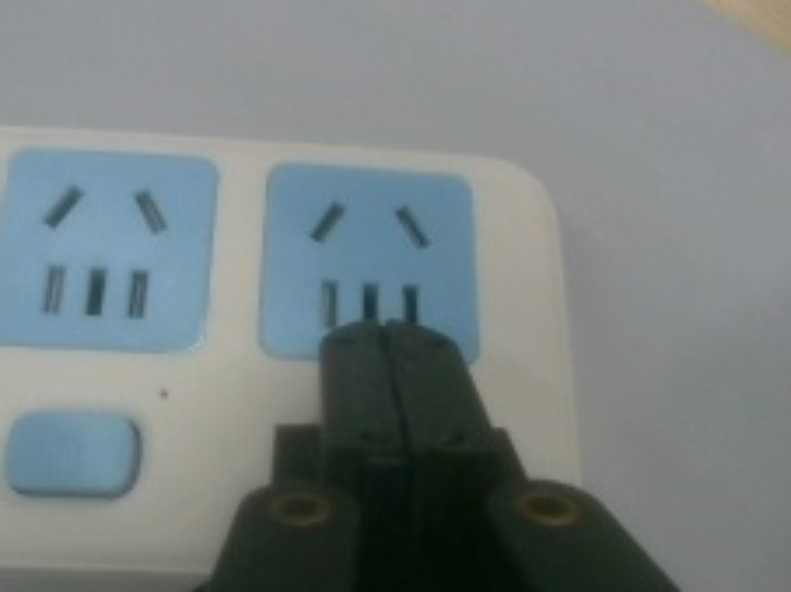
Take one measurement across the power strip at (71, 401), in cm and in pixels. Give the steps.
Actual size ≈ 6.9 cm
Endpoints: (66, 570), (80, 135)
Size in the image = √((80 − 66)² + (570 − 135)²) = 435 px
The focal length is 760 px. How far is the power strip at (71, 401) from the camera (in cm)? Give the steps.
Distance = focal length × actual size / size in the image = 760 × 6.9 / 435 = 12.1 cm
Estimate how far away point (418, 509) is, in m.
0.08
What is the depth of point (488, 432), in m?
0.08
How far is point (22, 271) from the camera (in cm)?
11.7
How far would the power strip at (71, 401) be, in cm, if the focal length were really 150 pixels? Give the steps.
Distance = focal length × actual size / size in the image = 150 × 6.9 / 435 = 2.4 cm
